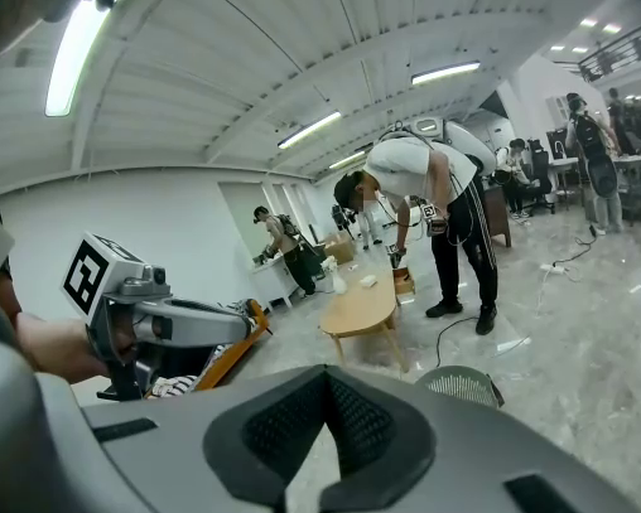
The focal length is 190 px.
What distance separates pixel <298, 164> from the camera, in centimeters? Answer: 511.3 cm.
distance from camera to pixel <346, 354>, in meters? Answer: 1.426 m.
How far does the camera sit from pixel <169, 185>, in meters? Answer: 2.266 m.
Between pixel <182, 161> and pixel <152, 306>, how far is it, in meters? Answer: 3.248 m.
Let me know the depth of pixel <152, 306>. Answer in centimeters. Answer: 13.3 cm.
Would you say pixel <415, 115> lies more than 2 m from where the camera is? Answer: Yes.
